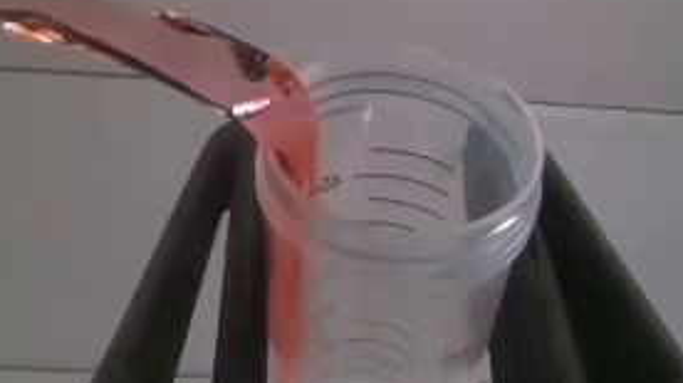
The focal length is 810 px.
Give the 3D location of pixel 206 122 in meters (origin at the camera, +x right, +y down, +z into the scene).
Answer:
(-0.183, -0.094, 1.080)

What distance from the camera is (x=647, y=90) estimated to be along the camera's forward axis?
123.6 centimetres

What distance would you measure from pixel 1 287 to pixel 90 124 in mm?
238

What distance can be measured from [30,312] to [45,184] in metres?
0.166

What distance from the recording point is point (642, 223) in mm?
1202

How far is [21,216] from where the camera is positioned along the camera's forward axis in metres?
1.007

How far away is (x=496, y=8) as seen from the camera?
116.4 centimetres

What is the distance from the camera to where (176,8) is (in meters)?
1.086

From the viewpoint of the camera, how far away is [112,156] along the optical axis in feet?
3.434

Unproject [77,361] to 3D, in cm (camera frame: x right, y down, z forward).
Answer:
(-32.3, 20.9, 97.1)

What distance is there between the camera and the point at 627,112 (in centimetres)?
124.8

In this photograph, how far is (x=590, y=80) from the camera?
1.215 meters

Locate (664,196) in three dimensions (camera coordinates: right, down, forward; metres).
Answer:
(0.481, 0.007, 1.221)

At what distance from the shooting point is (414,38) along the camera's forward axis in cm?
115.3
